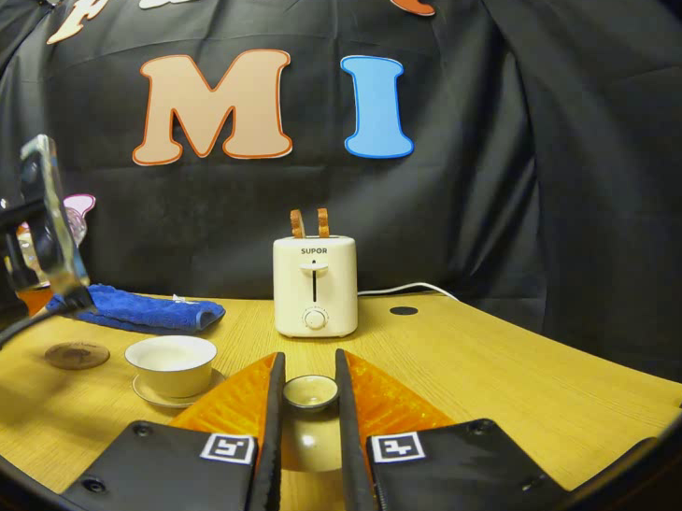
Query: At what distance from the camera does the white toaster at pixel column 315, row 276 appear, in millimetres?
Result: It's 421 millimetres away.
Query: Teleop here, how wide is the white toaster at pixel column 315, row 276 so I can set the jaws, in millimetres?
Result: 122 millimetres or so.
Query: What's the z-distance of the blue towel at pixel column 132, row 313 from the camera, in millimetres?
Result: 409 millimetres or so.
